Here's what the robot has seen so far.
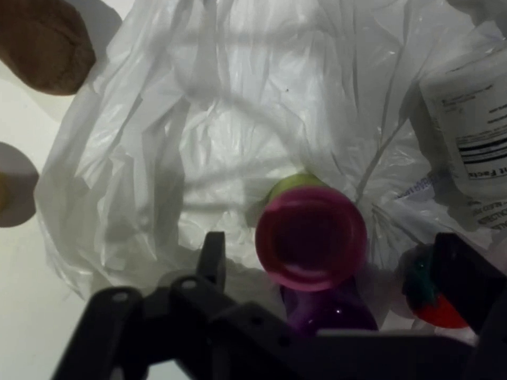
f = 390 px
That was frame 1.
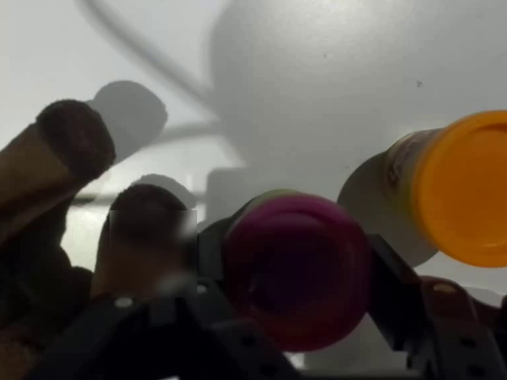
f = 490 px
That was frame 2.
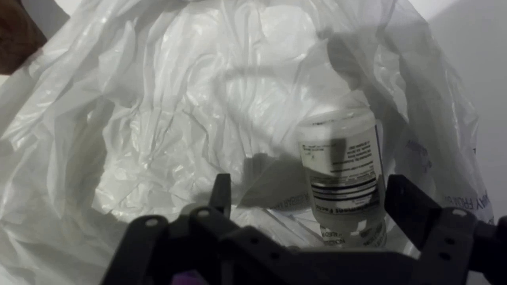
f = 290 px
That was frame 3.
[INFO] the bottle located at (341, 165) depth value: 15.6 cm
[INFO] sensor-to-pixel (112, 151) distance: 20.2 cm
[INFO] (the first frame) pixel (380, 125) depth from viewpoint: 21.0 cm
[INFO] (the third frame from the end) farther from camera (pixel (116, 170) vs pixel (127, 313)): pixel (116, 170)
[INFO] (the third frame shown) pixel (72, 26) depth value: 16.1 cm
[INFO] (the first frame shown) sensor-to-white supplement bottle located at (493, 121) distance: 16.8 cm
